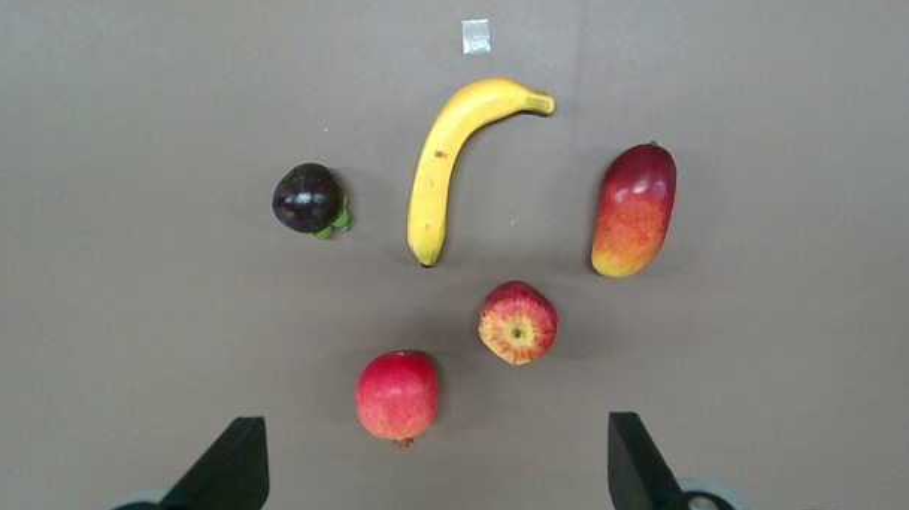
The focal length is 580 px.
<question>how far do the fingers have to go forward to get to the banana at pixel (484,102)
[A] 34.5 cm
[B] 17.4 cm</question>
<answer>[A] 34.5 cm</answer>
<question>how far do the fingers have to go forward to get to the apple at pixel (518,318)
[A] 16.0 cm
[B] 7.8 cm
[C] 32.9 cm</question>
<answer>[C] 32.9 cm</answer>
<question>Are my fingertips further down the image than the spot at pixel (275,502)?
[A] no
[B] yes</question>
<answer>[A] no</answer>
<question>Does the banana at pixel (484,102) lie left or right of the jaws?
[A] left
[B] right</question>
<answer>[B] right</answer>
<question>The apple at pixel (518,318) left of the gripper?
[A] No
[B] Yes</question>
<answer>[A] No</answer>
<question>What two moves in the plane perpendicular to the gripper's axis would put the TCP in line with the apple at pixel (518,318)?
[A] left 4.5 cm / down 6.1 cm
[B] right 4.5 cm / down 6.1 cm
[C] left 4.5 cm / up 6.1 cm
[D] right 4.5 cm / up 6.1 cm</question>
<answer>[B] right 4.5 cm / down 6.1 cm</answer>
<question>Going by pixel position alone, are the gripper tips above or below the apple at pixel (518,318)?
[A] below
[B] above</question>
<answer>[A] below</answer>
